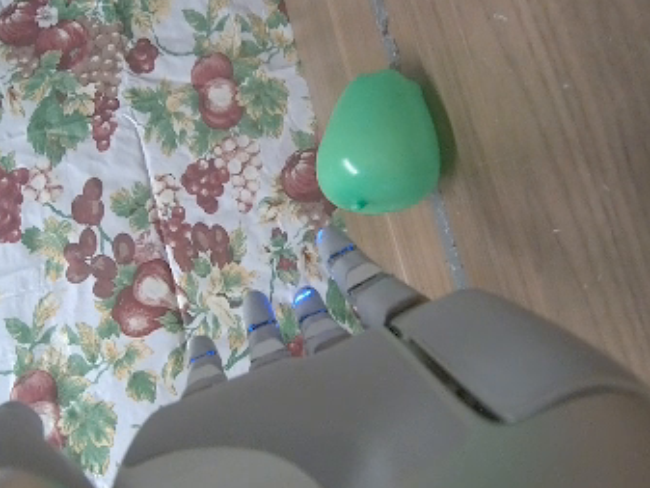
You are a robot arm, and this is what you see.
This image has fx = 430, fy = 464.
### Depth to the green ball at pixel (x=380, y=143), please. Answer in a sentence.
The green ball at pixel (x=380, y=143) sits about 233 mm away.

### Judging from the image, how far is pixel (x=56, y=139) from the green ball at pixel (x=380, y=143)? Tell me briefly.
449 mm

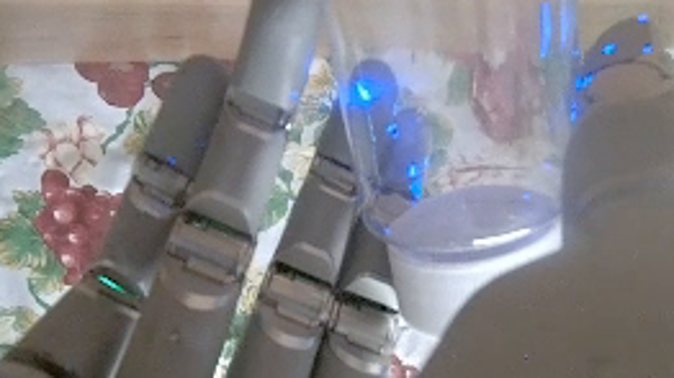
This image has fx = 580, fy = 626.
### Depth to pixel (x=667, y=11), please. Answer in a sentence.
Pixel (x=667, y=11) sits about 413 mm away.

### Judging from the image, how far is pixel (x=52, y=47) from pixel (x=667, y=11)? Tell me briefly.
408 mm

